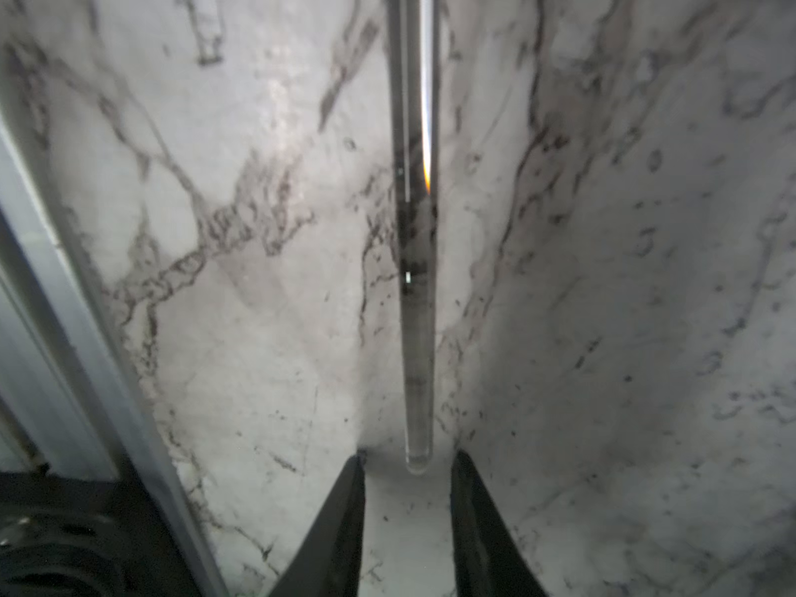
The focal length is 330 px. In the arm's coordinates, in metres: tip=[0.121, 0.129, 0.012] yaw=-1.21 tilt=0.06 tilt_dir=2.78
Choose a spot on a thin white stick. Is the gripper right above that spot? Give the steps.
Thin white stick: at (417, 310)
Where the gripper would land: (398, 463)
Offset right in the picture ~ 0.004 m
Offset up in the picture ~ 0.051 m
Picture right, in the arm's axes = (cos(yaw), sin(yaw)) = (cos(-1.21), sin(-1.21)) = (0.353, -0.936)
Picture up, in the arm's axes = (-sin(yaw), cos(yaw)) = (0.936, 0.353)
Move = offset right * picture right + offset up * picture up = 0.004 * (0.353, -0.936) + 0.051 * (0.936, 0.353) = (0.049, 0.014) m
New position = tip + move = (0.121, 0.129) + (0.049, 0.014) = (0.170, 0.143) m
Length of the move = sqrt(0.049**2 + 0.014**2) = 0.051 m
Lined up (within 0.02 m)? 0.051 >= 0.02, so no
